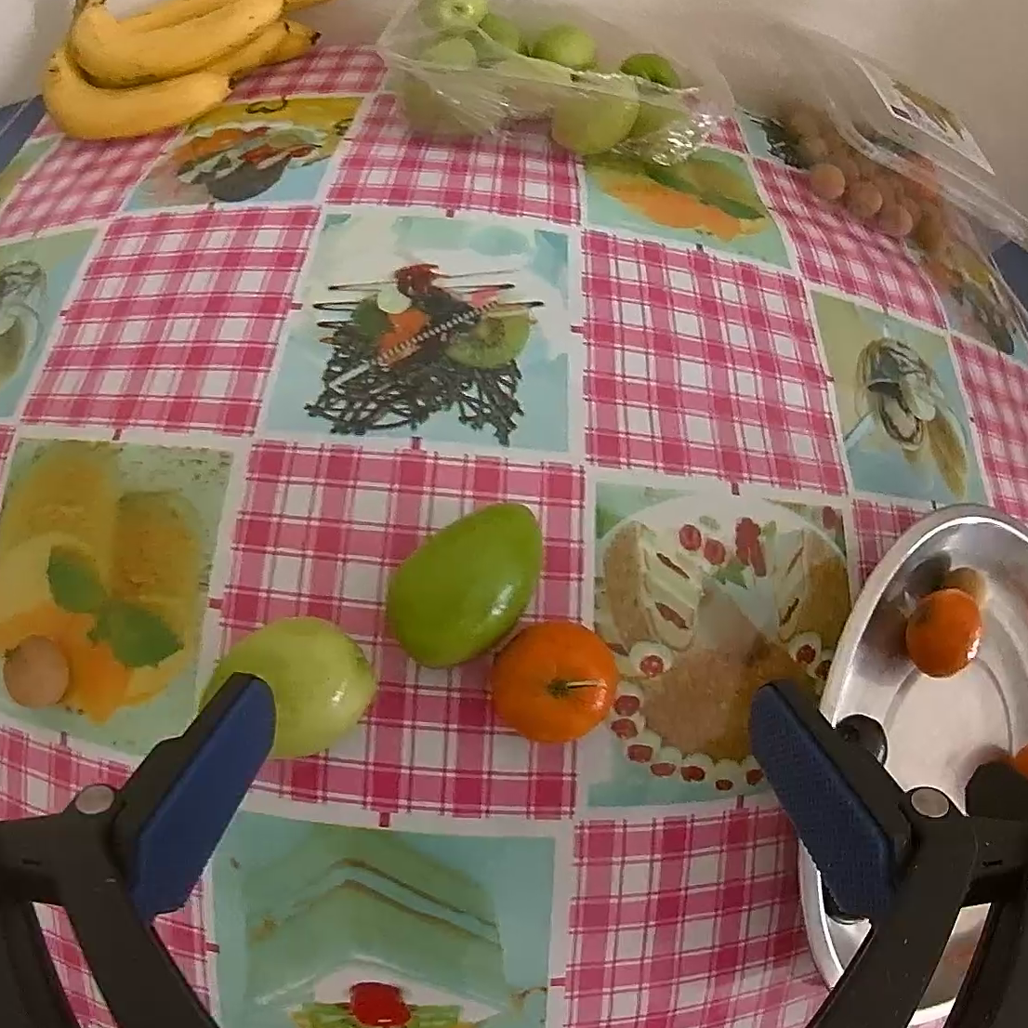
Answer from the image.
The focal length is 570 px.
If you swept your gaze across the photo from one side edge to the other, which edge, right or left, should you start from to reach the small tan fruit at (38, 670) as late as possible?
1. left 2. right
Answer: 2
Which way would a fan aimed from the green apple at (303, 686) at the loose tangerine at (556, 679) push the air, right or left as seen by the camera?
1. right 2. left
Answer: 1
If the image were flipped top-to-bottom, would the green apple at (303, 686) lie to the right or left of the loose tangerine at (556, 679)?
1. right 2. left
Answer: 2
After a horizontal flip of the picture, would the small tan fruit at (38, 670) sit further to the right or left than the green mango at (466, 596)?
1. right 2. left
Answer: 1
